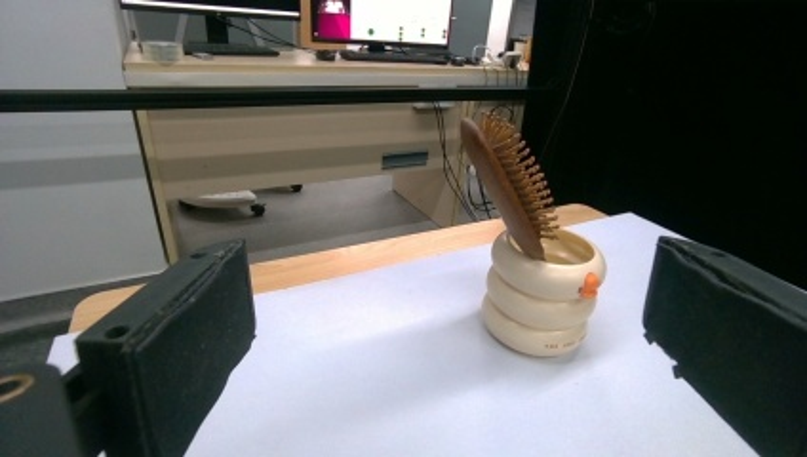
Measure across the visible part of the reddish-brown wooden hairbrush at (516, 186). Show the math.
True size ≈ 10.7 cm
Opposite edges: (482, 120), (543, 236)
Size in the image = √((543 - 482)² + (236 - 120)²) = 131 px
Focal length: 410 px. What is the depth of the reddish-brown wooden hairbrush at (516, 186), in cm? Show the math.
Depth = focal length × true size / size in the image = 410 × 10.7 / 131 = 33.5 cm
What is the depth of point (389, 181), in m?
2.463
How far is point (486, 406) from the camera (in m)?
0.335
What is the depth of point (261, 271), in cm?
52.1
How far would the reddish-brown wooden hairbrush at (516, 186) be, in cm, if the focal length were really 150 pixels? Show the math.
Depth = focal length × true size / size in the image = 150 × 10.7 / 131 = 12.3 cm
